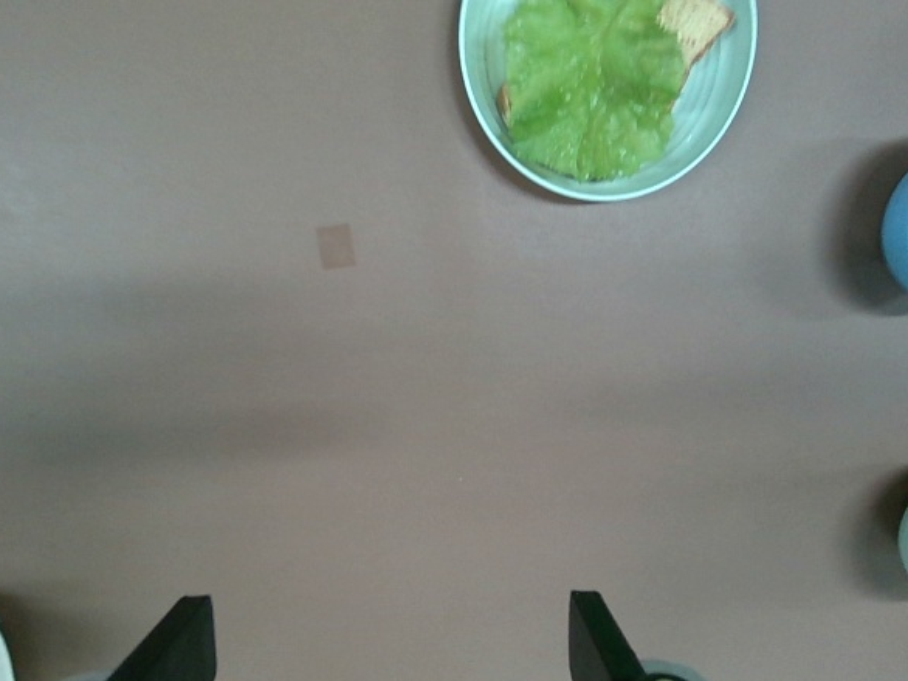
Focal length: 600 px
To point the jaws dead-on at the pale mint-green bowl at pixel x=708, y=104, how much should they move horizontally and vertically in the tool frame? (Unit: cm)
19.9 centimeters to the right / 22.8 centimeters up.

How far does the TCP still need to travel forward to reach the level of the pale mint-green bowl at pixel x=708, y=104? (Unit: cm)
26.5 centimeters.

